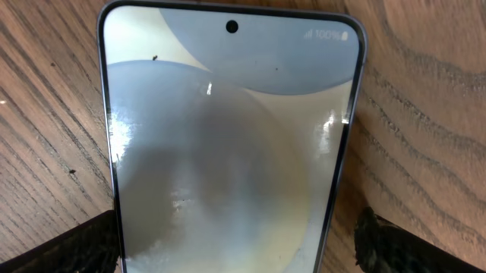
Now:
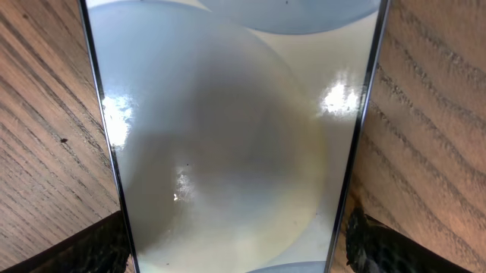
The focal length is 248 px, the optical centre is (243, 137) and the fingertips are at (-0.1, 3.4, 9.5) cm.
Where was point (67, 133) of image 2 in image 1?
[76, 165]
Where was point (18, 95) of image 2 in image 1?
[36, 130]
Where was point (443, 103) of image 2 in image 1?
[414, 154]
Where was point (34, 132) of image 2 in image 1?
[45, 162]
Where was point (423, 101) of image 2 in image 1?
[397, 151]
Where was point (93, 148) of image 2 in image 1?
[98, 179]
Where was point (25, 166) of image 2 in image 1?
[32, 193]
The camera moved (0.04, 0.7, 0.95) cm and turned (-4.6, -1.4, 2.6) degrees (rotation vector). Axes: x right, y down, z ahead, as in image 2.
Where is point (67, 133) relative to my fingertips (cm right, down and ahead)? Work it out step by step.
Match in image 1: (76, 165)
Lens distortion: small
With the camera's turn undone = (76, 165) rotated by (4.6, 1.4, -2.6) degrees = (87, 152)
Shift in x = 87 - 67 = 20 px
Pixels from centre = 87 - 243 = -156 px
Depth = (focal length * move right - pixels from centre * move ahead) / shift = (248 * 0.04 - (-156) * 0.95) / 20 = (9.92 - (-148.2)) / 20 = 158.12 / 20 = 7.9 cm
Right of the camera = (x - centre x) * depth / focal length = (67 - 243) * 7.9 / 248 = -5.6 cm
Down from the camera = (y - centre y) * depth / focal length = (133 - 137) * 7.9 / 248 = -0.1 cm
Offset = (right, down, depth) - fingertips = (-5.6, -0.1, 7.9) - (-0.1, 3.4, 9.5) = (-5.5, -3.5, -1.6) cm
Is that point where the fingertips would close? no
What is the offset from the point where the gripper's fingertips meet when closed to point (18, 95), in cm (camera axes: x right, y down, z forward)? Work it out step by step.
Match in image 1: (36, 130)
Lens distortion: small
With the camera's turn undone = (36, 130) rotated by (4.6, 1.4, -2.6) degrees = (45, 119)
Shift in x = 45 - 18 = 27 px
Pixels from centre = 45 - 243 = -198 px
Depth = (focal length * move right - pixels from centre * move ahead) / shift = (248 * 0.04 - (-198) * 0.95) / 27 = (9.92 - (-188.1)) / 27 = 198.02 / 27 = 7.3 cm
Right of the camera ~ -6.8 cm
Down from the camera ~ -1.2 cm
Offset = (right, down, depth) - fingertips = (-6.8, -1.2, 7.3) - (-0.1, 3.4, 9.5) = (-6.7, -4.6, -2.2) cm
Is that point where the fingertips would close? no
